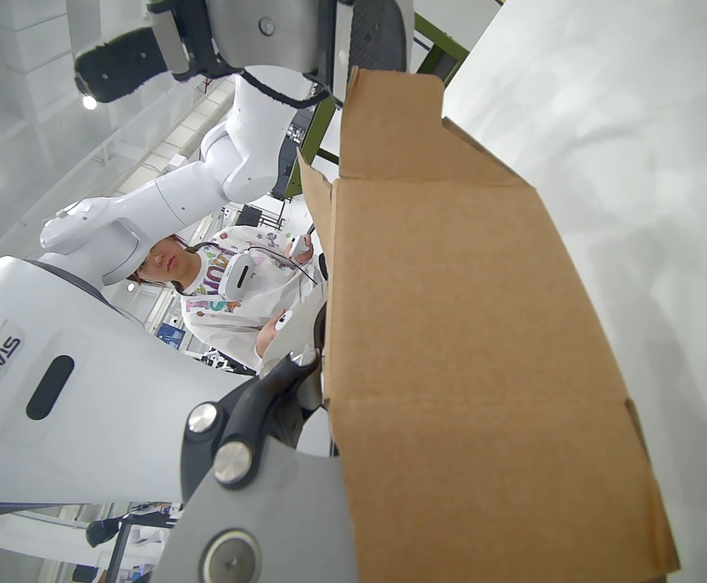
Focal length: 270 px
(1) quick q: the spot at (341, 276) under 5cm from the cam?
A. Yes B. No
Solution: B
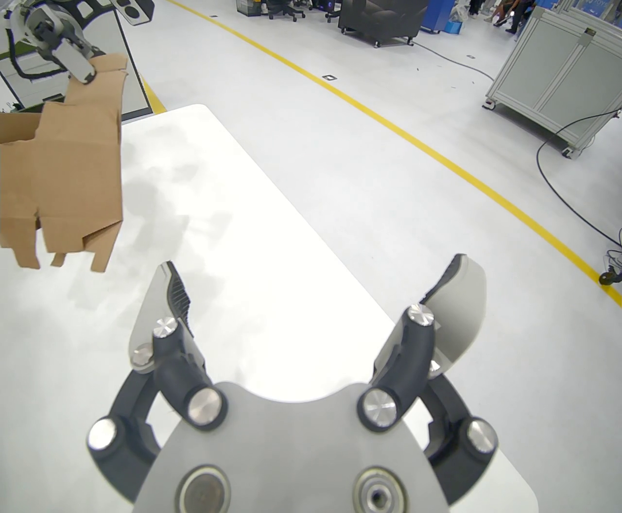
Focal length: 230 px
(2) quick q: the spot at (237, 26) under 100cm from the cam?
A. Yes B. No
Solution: B
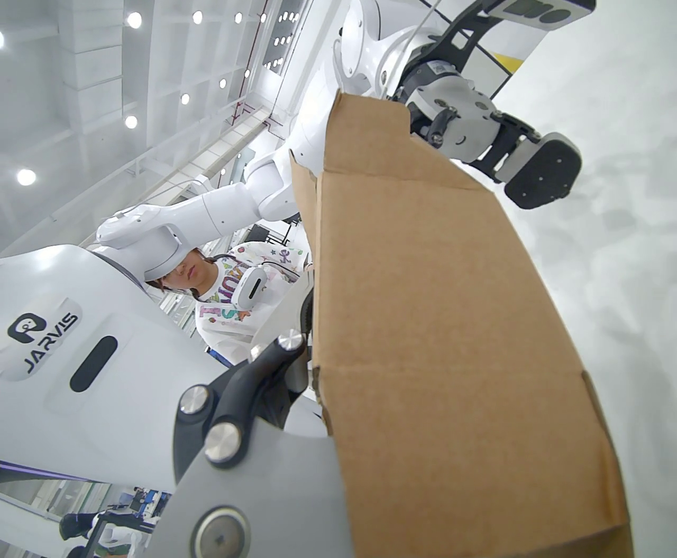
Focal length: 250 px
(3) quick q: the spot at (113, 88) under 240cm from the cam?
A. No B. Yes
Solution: A
